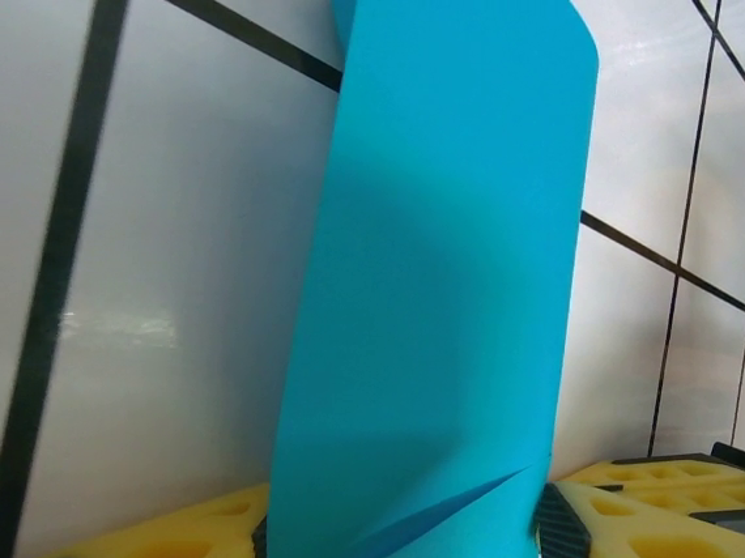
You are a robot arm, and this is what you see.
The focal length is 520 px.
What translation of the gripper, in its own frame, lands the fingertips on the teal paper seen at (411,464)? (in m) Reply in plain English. Measured from the fingertips in the gripper frame, the teal paper seen at (411,464) lies 0.002 meters to the left, 0.008 meters up and 0.001 meters forward.
